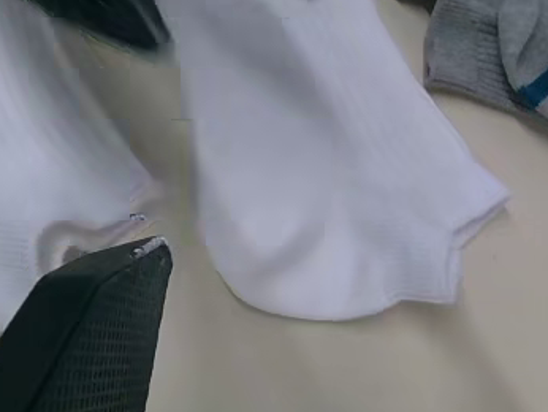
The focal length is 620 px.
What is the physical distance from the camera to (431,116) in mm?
216

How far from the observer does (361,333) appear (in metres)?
0.18

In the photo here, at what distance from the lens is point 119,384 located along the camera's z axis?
8.1 centimetres

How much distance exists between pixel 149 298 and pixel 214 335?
8.4 cm

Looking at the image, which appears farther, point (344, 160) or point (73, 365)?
point (344, 160)

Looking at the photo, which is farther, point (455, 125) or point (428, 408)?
point (455, 125)

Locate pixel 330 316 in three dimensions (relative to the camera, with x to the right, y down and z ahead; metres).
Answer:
(0.017, 0.033, 0.184)

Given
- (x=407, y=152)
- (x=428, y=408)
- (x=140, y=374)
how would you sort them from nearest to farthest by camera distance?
(x=140, y=374), (x=428, y=408), (x=407, y=152)

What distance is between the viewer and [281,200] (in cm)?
19.8

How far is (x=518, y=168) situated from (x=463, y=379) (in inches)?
3.14

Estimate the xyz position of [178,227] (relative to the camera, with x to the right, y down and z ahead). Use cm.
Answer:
(-2.8, 0.6, 18.9)

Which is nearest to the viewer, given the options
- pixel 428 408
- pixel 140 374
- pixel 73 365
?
pixel 73 365

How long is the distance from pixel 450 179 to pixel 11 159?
13.8 centimetres

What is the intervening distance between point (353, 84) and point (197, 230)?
0.08 metres

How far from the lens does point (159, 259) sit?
103 mm

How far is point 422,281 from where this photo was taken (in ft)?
0.63

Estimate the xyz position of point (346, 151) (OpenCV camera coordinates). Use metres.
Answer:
(0.024, -0.018, 0.208)

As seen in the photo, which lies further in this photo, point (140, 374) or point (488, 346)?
point (488, 346)

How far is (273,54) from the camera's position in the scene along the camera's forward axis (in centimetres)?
22.0

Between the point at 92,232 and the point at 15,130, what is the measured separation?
0.134ft

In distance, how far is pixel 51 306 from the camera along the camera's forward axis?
0.07 metres

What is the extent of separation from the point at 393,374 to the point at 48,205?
111 millimetres

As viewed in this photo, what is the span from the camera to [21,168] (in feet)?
0.62
